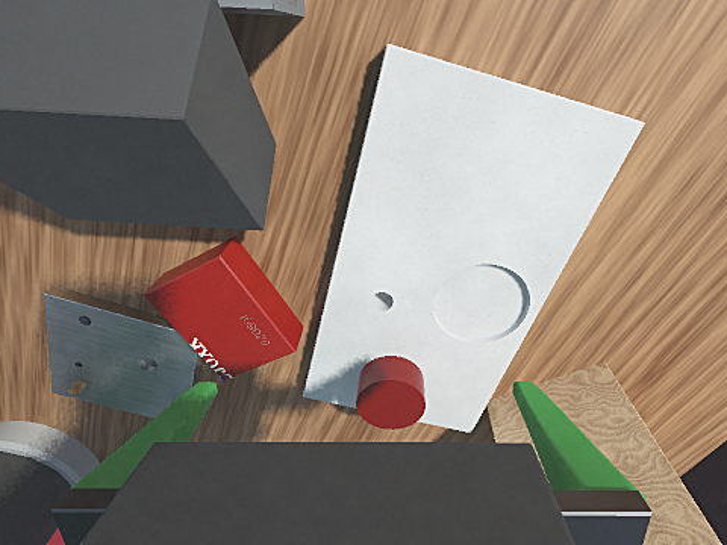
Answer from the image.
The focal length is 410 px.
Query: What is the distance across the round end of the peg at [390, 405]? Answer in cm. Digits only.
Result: 4
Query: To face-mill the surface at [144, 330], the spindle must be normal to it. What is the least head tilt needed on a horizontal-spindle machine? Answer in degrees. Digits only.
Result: 89
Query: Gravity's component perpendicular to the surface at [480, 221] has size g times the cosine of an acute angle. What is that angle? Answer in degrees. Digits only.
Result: 0
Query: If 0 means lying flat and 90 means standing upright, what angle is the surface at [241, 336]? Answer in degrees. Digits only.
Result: 0
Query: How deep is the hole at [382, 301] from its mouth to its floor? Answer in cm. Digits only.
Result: 1
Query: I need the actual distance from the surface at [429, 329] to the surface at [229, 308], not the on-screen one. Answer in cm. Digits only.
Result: 11
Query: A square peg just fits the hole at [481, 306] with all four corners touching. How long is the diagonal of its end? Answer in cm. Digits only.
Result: 5
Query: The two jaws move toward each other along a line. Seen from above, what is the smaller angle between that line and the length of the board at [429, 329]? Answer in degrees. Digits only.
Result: 74
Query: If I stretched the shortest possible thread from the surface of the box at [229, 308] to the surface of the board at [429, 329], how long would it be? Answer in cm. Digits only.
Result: 1
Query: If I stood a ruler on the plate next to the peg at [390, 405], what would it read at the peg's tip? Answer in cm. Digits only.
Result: 2
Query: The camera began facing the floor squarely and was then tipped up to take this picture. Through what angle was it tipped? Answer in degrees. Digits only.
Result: 30
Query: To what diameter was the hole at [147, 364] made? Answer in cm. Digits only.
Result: 1
